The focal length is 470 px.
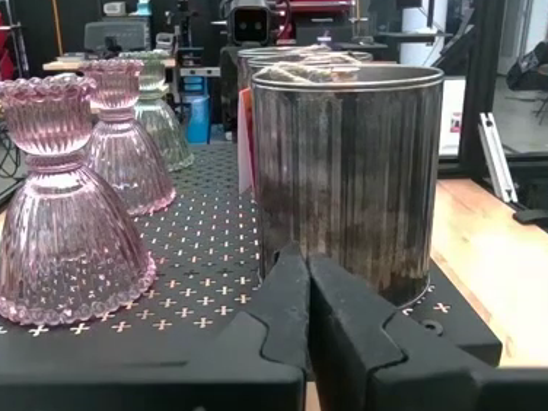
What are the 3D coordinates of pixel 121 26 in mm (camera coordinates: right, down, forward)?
(-1019, -1193, 3096)

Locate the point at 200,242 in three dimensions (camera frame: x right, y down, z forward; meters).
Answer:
(-0.040, 0.020, 0.253)

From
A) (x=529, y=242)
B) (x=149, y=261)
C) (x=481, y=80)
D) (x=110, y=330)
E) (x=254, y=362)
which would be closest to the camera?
(x=254, y=362)

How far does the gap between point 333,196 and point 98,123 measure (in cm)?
18.4

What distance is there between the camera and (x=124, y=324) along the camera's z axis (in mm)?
184

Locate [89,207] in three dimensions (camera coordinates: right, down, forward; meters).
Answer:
(-0.076, 0.001, 0.192)

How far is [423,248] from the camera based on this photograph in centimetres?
18.9

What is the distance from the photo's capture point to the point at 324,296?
3.23 inches

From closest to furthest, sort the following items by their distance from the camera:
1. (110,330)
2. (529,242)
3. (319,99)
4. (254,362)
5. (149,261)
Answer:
(254,362)
(319,99)
(110,330)
(149,261)
(529,242)

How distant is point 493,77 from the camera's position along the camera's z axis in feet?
2.391

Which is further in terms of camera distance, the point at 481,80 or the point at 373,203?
the point at 481,80

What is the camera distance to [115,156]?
0.288 metres

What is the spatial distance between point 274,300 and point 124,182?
0.230m

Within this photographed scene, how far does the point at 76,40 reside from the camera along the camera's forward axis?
12.003 ft

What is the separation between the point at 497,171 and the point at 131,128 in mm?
595

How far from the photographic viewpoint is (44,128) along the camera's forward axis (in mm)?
176

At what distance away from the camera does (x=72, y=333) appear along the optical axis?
7.08 inches

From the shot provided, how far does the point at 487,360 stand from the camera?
17.1 cm

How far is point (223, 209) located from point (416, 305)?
0.464 ft

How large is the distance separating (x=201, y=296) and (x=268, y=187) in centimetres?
5.8

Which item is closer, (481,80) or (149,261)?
(149,261)

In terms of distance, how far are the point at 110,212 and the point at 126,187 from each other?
91 millimetres

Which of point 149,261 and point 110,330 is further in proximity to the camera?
point 149,261
